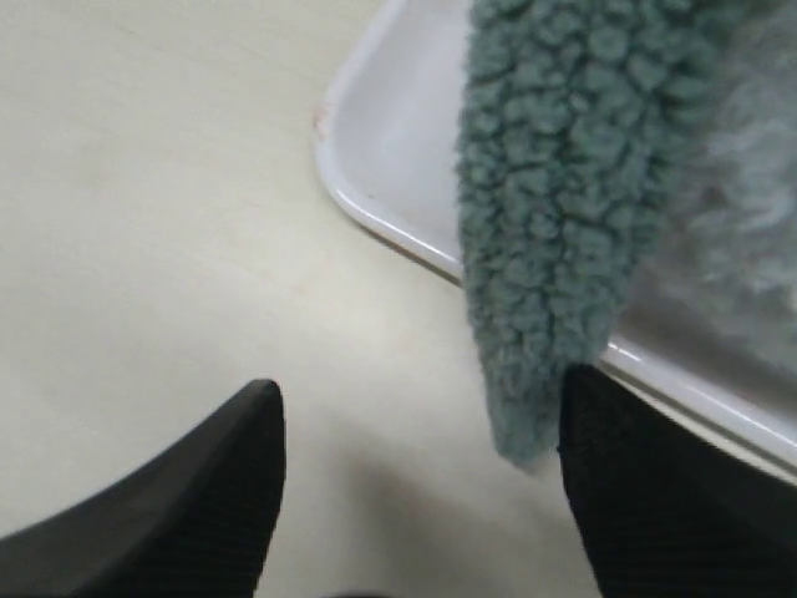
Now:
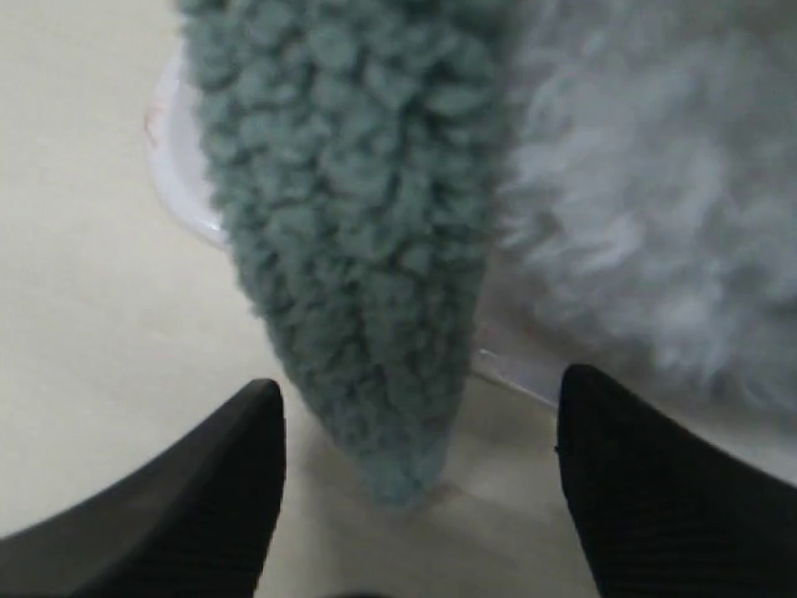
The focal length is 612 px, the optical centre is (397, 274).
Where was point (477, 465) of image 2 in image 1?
hidden
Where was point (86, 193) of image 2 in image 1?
[258, 177]
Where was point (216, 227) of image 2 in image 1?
[371, 214]
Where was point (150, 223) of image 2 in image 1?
[312, 207]
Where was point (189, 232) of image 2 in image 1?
[347, 217]
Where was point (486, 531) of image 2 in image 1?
hidden
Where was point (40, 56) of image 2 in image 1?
[225, 58]
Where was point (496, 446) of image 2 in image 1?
hidden
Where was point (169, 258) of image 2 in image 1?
[328, 238]
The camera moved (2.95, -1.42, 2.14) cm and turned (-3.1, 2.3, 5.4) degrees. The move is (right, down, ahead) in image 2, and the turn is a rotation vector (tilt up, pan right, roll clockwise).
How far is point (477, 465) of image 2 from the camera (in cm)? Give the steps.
In image 1: hidden, so can't triangulate
Depth by eye ≈ 14.0 cm
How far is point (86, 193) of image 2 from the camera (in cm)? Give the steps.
In image 1: (258, 177)
Lens distortion: small
Without the rotation = (258, 177) rotated by (3.1, -2.3, -5.4) degrees = (220, 157)
Disparity in x = 220 - 86 = 134 px
Pixels from centre = 220 - 397 = -177 px
Depth = (focal length · move right - pixels from centre · move ahead) / disparity = (612 · 2.95 - (-177) · 2.14) / 134 = (1805.4 - (-378.78)) / 134 = 2184.18 / 134 = 16.3 cm
